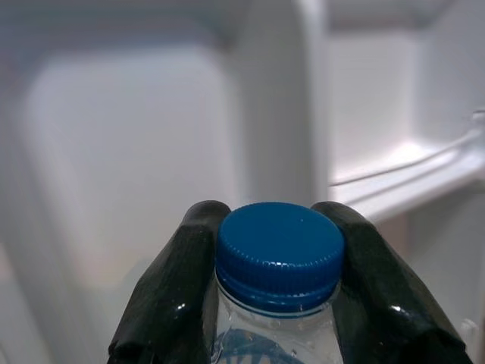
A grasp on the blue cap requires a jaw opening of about 27 mm.
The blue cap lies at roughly 64 mm from the camera.
